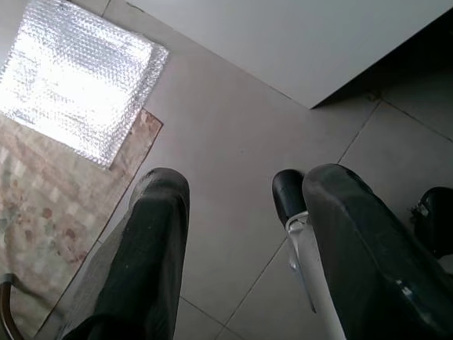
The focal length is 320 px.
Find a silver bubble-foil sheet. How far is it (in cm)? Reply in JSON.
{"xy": [79, 74], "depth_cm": 69.3}
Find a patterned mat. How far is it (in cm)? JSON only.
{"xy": [43, 215], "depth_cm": 75.3}
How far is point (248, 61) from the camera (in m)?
0.54
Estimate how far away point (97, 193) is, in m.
0.72
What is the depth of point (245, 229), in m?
0.69
